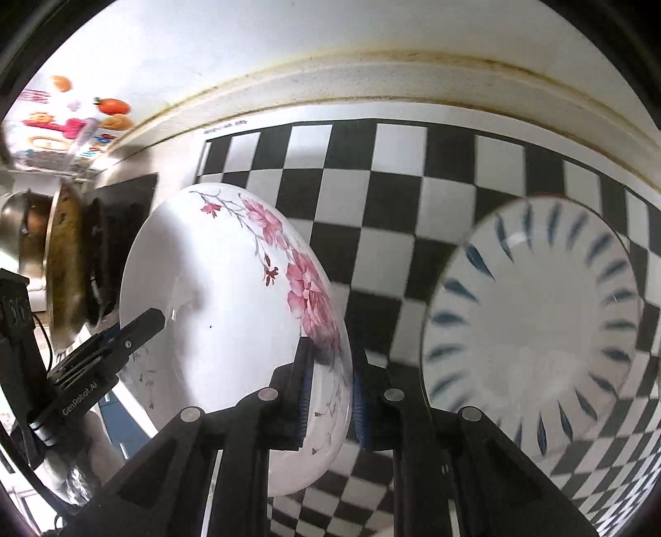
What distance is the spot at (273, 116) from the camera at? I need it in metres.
The spot at (273, 116) sits 0.209 m from the camera.
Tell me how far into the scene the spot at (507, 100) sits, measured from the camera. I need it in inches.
In this image, the depth of the spot at (507, 100) is roughly 4.7 in.
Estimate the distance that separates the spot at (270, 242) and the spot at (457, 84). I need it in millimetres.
As the crow flies, the spot at (270, 242) to the spot at (457, 84) is 175 mm.
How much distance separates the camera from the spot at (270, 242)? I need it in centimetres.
From the viewpoint of this photo, the spot at (270, 242) is 13.2 cm away.
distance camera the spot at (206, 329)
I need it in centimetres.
From the viewpoint of this photo, the spot at (206, 329) is 17.7 cm away.
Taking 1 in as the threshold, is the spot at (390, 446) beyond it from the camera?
Yes
